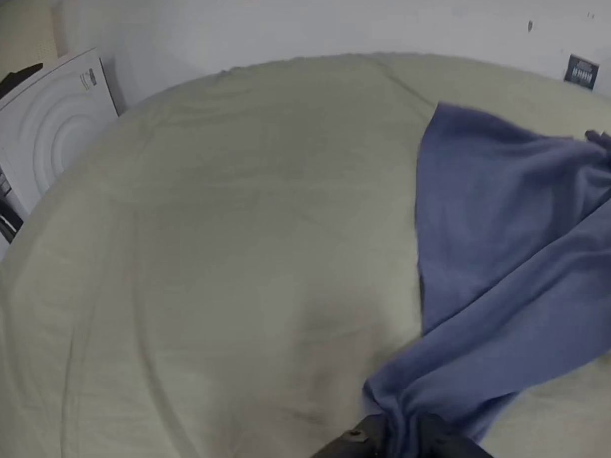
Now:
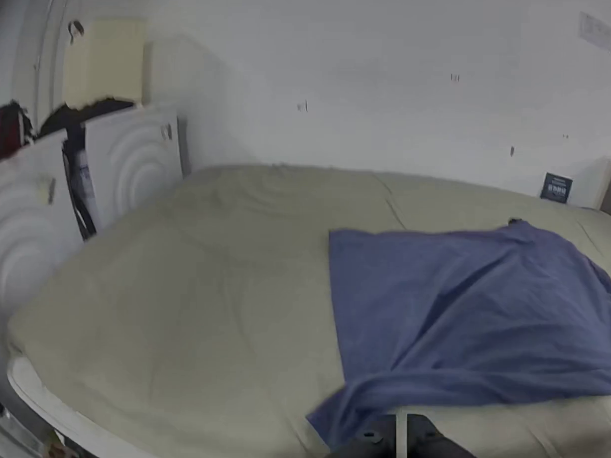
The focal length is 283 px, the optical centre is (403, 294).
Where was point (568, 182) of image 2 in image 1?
[594, 67]
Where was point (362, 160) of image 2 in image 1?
[340, 45]
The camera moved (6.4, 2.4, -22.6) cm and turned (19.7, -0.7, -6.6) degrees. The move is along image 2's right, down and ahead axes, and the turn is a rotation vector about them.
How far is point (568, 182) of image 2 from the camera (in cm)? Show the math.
Match in image 1: (594, 67)
Lens distortion: too large to triangulate
Estimated depth ~ 126.5 cm
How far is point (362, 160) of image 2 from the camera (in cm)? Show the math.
Match in image 1: (340, 45)
Lens distortion: too large to triangulate
Estimated depth ~ 117.6 cm
